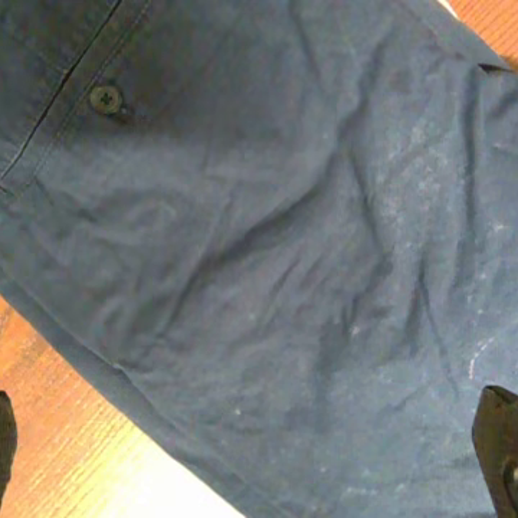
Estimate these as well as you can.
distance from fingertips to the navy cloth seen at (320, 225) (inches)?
~6.6 in

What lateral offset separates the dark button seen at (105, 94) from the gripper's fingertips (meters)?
left: 0.069 m

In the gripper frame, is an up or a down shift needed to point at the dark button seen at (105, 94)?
up

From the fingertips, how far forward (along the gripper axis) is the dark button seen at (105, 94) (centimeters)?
~17.7 cm

